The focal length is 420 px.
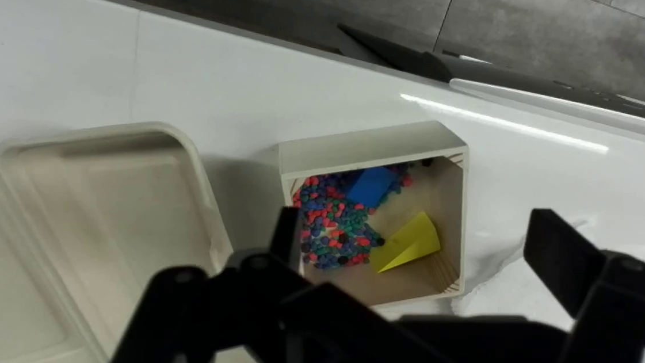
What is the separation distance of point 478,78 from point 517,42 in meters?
0.86

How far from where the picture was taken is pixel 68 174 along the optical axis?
0.31 meters

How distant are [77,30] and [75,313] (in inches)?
8.16

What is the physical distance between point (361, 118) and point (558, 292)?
22.4 cm

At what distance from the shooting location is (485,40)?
3.548 ft

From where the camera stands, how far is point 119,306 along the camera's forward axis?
0.35 m

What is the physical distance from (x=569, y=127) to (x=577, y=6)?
927 mm

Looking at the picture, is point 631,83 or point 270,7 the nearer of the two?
point 270,7

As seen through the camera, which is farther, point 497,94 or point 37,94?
point 497,94

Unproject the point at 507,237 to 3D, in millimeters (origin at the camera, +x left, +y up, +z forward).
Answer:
(-178, -54, 402)

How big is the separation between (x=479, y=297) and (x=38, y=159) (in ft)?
1.32

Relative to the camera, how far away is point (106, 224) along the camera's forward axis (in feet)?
1.09

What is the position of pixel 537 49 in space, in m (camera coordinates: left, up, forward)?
(-0.569, 0.350, 1.102)

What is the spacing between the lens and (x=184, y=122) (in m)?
0.32

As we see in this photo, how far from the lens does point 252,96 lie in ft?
1.04

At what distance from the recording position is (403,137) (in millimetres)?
320

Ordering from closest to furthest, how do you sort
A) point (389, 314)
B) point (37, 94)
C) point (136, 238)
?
1. point (37, 94)
2. point (136, 238)
3. point (389, 314)

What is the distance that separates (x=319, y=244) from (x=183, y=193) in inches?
4.78

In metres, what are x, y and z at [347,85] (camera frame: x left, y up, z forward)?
(-0.020, 0.074, 0.324)

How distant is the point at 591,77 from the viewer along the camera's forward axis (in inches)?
45.19

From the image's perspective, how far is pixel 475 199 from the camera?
380 mm

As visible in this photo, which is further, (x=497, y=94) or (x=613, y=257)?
(x=497, y=94)

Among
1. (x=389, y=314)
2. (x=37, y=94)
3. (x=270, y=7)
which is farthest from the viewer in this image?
(x=270, y=7)
